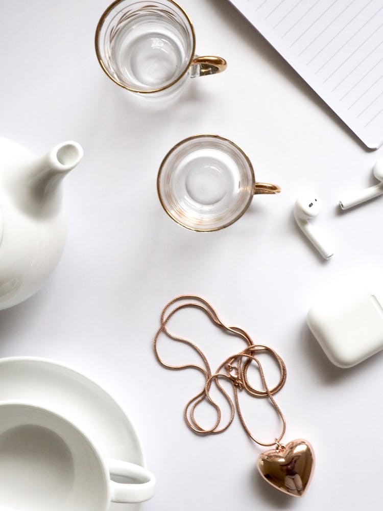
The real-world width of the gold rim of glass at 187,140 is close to 0.054 m.
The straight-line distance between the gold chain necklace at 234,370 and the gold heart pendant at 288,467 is 0.062 m.
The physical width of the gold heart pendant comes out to 0.031 m.
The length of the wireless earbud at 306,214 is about 0.039 m.
